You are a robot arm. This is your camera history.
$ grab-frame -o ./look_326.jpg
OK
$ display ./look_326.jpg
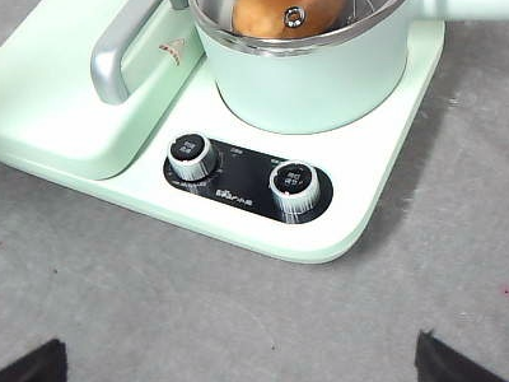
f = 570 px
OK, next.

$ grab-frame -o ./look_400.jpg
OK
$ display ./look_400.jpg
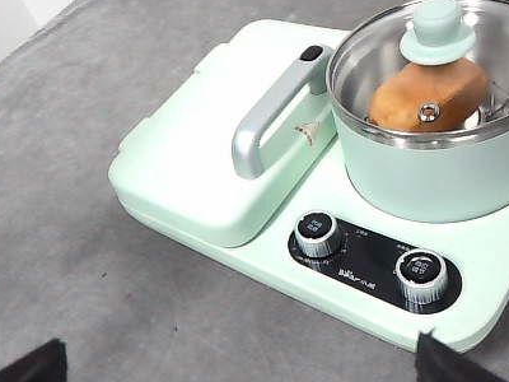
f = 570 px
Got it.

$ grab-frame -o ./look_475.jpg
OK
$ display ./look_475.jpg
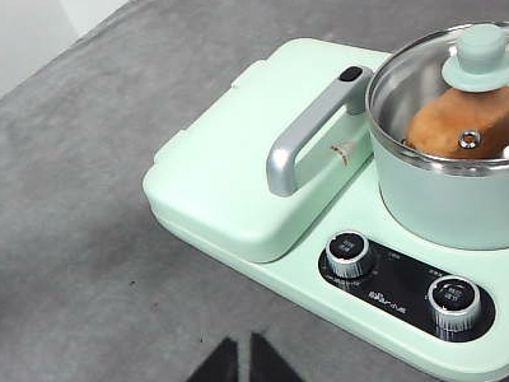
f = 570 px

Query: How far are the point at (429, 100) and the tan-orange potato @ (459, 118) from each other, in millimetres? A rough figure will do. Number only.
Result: 53
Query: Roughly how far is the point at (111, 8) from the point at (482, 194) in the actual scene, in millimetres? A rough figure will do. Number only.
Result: 1225
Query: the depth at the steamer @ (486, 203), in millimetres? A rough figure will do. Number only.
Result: 388
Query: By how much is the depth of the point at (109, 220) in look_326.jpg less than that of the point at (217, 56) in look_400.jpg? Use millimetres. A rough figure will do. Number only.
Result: 113
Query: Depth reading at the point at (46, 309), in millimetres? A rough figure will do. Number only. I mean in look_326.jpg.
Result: 455
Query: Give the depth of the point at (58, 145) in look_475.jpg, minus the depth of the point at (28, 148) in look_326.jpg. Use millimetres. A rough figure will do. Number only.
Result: 320
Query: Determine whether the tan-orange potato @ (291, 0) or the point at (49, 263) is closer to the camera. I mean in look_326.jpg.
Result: tan-orange potato @ (291, 0)
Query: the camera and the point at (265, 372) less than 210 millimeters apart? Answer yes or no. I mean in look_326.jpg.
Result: No.
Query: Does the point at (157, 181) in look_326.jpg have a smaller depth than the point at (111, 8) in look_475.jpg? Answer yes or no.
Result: Yes.
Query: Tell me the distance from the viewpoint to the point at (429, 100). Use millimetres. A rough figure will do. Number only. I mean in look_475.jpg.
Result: 456
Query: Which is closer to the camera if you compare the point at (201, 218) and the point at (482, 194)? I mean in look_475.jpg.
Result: point at (482, 194)
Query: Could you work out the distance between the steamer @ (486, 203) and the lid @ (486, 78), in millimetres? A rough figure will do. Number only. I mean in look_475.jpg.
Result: 83
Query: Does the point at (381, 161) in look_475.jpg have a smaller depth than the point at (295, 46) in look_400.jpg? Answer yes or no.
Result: Yes.
